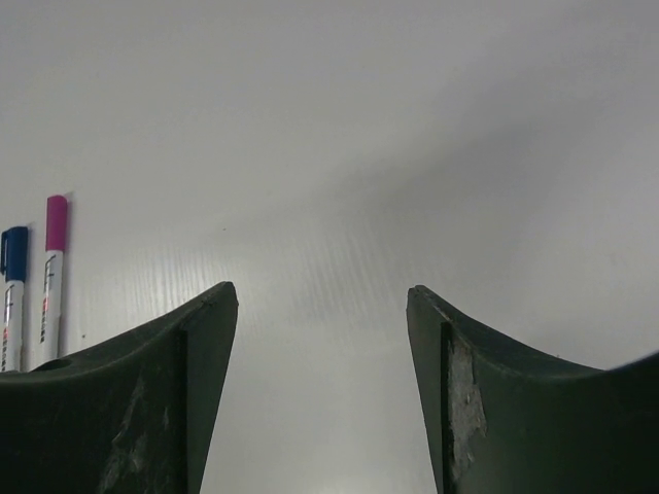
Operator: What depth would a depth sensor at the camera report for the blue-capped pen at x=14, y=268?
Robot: Approximately 284 mm
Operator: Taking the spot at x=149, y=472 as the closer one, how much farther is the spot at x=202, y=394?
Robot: Approximately 30 mm
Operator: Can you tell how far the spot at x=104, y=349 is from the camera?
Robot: Approximately 88 mm
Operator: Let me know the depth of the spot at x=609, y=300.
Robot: Approximately 214 mm
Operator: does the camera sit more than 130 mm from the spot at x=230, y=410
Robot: Yes
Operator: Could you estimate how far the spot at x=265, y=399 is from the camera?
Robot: Approximately 235 mm
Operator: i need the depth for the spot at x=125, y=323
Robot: Approximately 265 mm
